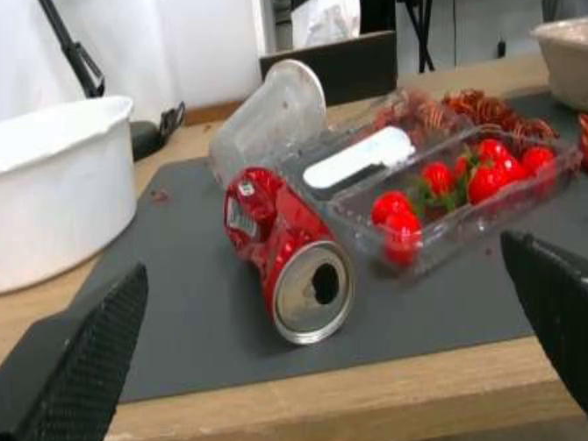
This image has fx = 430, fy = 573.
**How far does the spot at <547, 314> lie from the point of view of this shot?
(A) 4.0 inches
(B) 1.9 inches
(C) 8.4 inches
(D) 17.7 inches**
(A) 4.0 inches

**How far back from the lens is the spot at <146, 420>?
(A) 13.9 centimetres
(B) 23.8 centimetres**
(B) 23.8 centimetres

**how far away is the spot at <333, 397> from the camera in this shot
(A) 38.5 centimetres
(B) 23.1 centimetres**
(B) 23.1 centimetres

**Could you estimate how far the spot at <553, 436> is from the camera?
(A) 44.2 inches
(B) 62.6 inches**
(A) 44.2 inches

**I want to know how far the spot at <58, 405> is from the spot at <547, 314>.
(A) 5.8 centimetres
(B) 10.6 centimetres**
(B) 10.6 centimetres

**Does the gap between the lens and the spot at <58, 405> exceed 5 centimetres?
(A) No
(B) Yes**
(B) Yes

